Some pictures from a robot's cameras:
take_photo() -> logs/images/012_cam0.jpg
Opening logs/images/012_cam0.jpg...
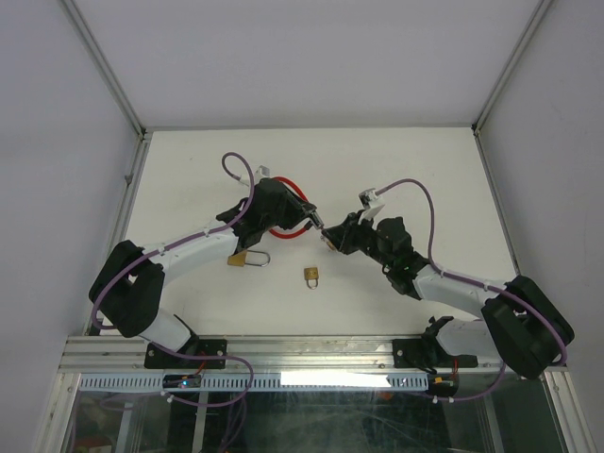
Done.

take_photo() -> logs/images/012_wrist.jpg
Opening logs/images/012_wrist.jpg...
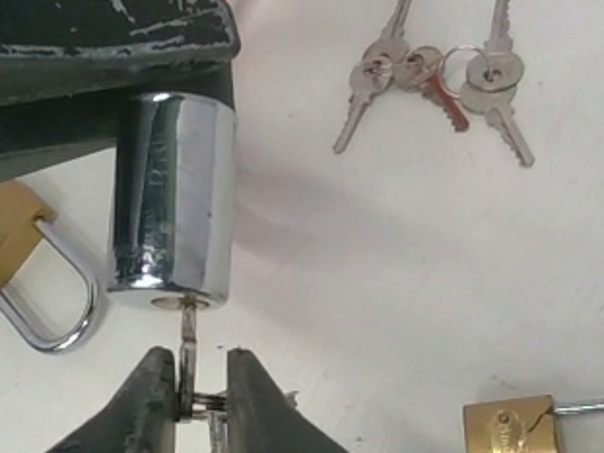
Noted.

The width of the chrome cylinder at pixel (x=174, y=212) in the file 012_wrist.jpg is 2 centimetres.
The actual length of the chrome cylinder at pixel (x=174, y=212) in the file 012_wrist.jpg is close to 4 centimetres.
